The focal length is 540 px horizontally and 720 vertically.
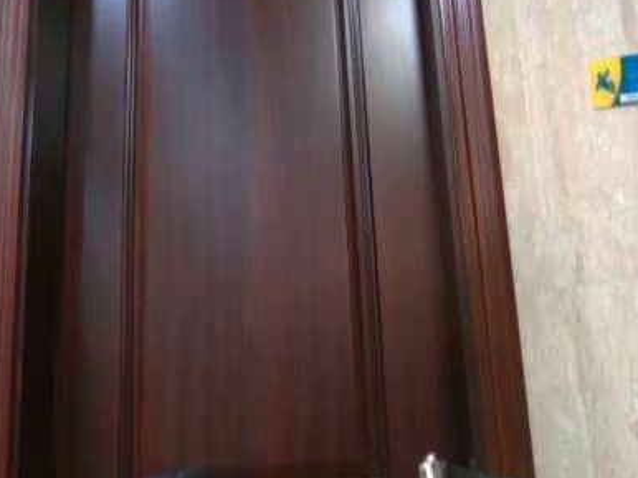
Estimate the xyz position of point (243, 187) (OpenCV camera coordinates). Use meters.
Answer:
(-0.135, -0.068, 0.978)

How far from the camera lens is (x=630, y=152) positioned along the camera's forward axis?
0.841 m

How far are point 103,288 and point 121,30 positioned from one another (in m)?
0.390

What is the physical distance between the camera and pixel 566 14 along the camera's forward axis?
2.979ft

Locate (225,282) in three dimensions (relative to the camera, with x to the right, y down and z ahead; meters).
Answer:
(-0.163, 0.057, 0.937)

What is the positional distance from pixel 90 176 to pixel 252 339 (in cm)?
38.9

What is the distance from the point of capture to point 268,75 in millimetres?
1029

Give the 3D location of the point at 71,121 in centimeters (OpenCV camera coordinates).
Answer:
(-46.9, -16.6, 102.2)

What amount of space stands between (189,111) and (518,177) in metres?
0.587

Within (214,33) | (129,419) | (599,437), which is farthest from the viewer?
(214,33)

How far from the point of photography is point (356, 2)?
104.8 centimetres

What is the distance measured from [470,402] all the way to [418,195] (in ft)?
0.950

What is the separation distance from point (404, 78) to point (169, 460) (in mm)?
650

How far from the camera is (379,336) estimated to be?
2.935ft

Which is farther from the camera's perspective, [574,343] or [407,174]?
[407,174]

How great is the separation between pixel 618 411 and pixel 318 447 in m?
0.441

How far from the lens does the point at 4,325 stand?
0.818 m

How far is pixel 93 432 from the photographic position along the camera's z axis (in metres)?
0.883

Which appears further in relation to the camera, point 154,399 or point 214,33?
point 214,33

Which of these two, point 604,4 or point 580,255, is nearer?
point 580,255

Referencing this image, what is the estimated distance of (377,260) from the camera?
92.6cm

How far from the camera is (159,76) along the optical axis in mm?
1040

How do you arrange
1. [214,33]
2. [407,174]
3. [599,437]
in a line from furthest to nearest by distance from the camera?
[214,33] > [407,174] > [599,437]
